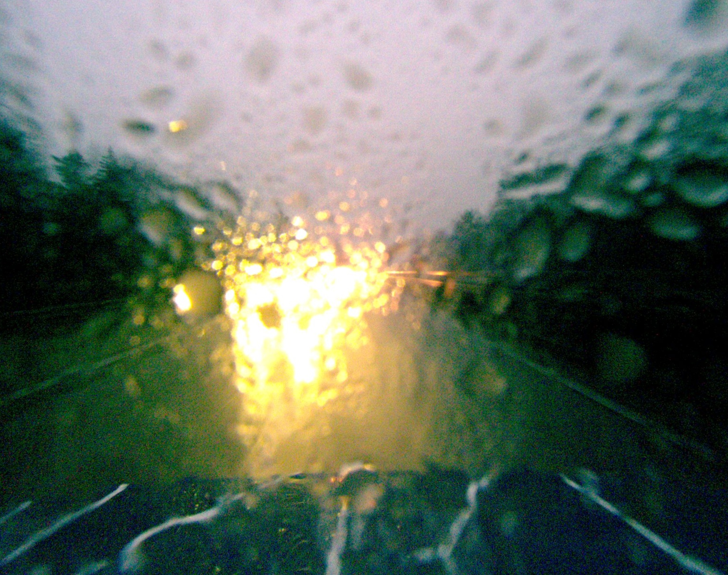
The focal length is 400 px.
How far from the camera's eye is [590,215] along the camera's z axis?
5595 centimetres

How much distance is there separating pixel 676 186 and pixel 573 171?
32.8 metres

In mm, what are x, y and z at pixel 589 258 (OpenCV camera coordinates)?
(28497, -3769, 50371)

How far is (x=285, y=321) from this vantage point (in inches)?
594

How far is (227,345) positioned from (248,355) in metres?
1.49

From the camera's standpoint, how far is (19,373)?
725cm

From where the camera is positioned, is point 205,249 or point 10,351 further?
point 205,249

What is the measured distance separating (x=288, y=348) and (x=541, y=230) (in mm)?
69562

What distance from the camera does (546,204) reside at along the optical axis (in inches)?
2689

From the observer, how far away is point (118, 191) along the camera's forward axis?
3622cm

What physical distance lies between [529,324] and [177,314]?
46.6 ft

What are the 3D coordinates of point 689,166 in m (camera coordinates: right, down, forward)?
(27.11, -10.13, 33.09)

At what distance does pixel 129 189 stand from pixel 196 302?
26671 mm

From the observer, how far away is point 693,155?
32.3m

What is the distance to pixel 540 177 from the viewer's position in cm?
6332

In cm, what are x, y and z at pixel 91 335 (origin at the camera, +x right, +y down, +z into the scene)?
(-820, 143, 1183)

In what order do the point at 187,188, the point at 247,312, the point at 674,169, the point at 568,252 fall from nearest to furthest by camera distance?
the point at 247,312 → the point at 674,169 → the point at 187,188 → the point at 568,252

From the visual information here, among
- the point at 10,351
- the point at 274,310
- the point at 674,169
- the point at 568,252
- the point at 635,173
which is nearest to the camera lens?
the point at 10,351

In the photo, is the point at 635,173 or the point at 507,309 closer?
the point at 507,309

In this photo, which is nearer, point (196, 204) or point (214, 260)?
point (214, 260)

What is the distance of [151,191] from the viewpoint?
4122cm

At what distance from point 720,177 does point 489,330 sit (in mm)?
37411

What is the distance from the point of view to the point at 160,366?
7482 mm
